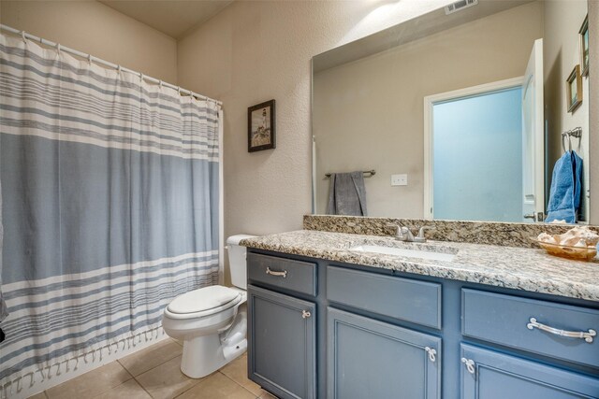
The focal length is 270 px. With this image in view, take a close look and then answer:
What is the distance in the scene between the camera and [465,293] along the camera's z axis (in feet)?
2.59

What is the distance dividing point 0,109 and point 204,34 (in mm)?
1682

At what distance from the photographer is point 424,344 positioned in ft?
2.83

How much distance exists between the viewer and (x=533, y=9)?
112 centimetres

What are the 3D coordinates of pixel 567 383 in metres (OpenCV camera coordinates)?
(0.67, 0.46, 0.67)

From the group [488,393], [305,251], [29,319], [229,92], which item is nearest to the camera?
[488,393]

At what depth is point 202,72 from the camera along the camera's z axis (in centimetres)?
248

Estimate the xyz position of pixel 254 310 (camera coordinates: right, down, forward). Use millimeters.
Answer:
(-229, 563, 1346)

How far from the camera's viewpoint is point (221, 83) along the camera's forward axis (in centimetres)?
232

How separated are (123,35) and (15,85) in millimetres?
1330

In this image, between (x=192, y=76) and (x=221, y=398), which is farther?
(x=192, y=76)

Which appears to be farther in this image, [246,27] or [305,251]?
[246,27]

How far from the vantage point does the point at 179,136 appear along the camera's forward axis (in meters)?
2.00

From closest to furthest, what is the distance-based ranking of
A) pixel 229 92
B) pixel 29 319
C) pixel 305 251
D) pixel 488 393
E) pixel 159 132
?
pixel 488 393
pixel 305 251
pixel 29 319
pixel 159 132
pixel 229 92

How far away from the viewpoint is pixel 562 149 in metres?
1.07

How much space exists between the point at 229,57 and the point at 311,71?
0.90 metres

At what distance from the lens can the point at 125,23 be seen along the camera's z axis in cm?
236

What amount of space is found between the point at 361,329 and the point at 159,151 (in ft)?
5.66

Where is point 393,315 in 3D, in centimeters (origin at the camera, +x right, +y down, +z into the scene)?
(32, 40, 92)

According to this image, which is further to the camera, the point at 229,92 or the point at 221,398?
the point at 229,92

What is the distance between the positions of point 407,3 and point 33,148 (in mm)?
2103

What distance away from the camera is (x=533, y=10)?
112 cm

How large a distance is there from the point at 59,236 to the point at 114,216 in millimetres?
280
